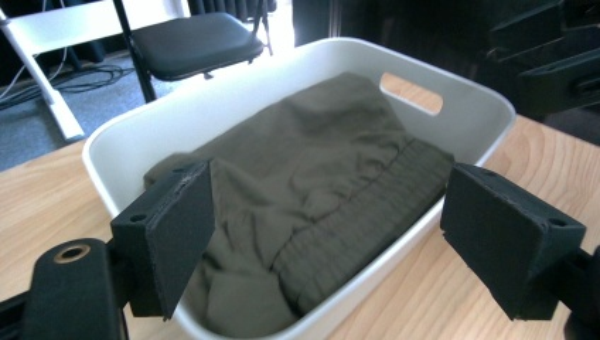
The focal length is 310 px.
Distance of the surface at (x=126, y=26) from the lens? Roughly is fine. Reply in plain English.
Relative to the camera, the surface at (x=126, y=26) sits at a depth of 32 inches.
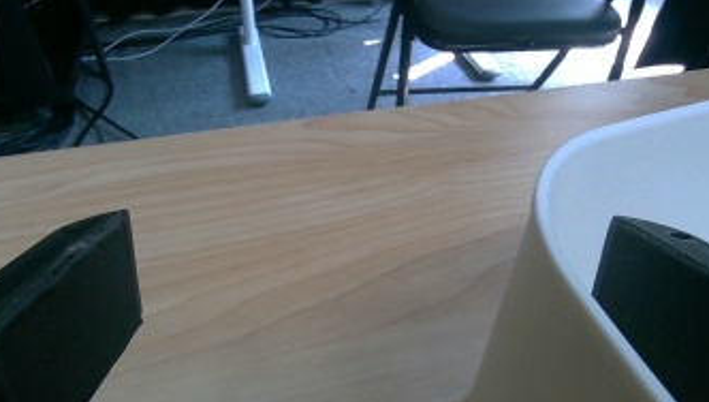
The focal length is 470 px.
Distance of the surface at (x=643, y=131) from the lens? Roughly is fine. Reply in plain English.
Relative to the camera, the surface at (x=643, y=131) sits at a depth of 4 inches.
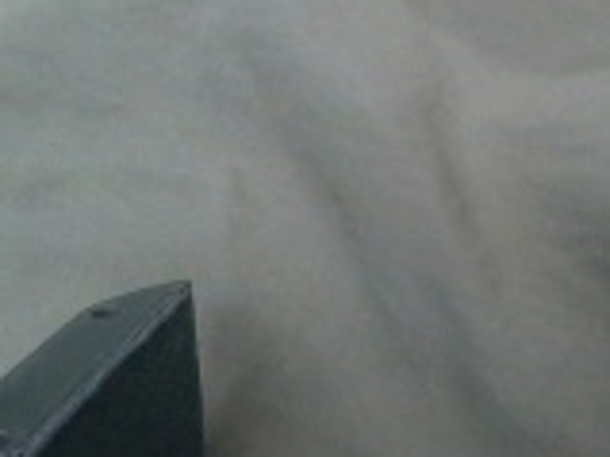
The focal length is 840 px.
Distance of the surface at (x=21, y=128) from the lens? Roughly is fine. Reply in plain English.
Relative to the camera, the surface at (x=21, y=128) sits at a depth of 6 inches.
